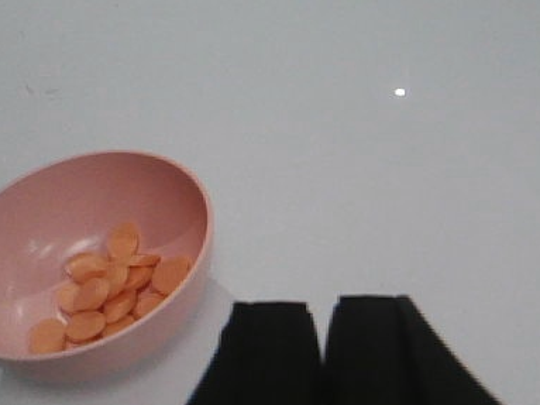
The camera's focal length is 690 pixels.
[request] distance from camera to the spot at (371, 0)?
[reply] 23.9 inches
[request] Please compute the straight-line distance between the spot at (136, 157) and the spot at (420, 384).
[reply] 13.0 inches
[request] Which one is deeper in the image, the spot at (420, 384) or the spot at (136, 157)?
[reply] the spot at (136, 157)
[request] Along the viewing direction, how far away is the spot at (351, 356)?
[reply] 4.0 inches
